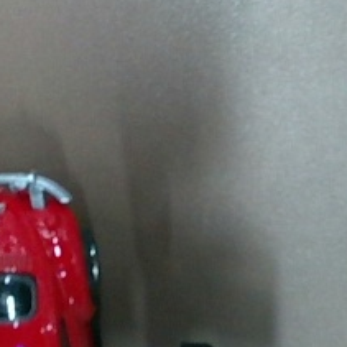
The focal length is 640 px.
- Does the spot at 293,275 sit beyond the 0.08 m mark from the camera? Format: JSON
- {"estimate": true}
- Does the gap between the lens and the spot at 124,306 exceed 0.11 m? Format: JSON
- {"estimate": true}
- What's the depth to the spot at 329,150? I need it in m. Format: JSON
- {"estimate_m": 0.170}
- What's the range from the camera to the spot at 79,66? I need it in m. Format: JSON
- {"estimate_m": 0.162}
- Depth estimate for the spot at 285,240, please. I need it in m. Format: JSON
- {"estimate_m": 0.174}
- What distance separates the spot at 247,191 from the camera? I need it in m. Format: JSON
- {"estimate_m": 0.171}
- Quick one: depth of the spot at 41,232? I need it in m. Format: JSON
- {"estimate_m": 0.149}
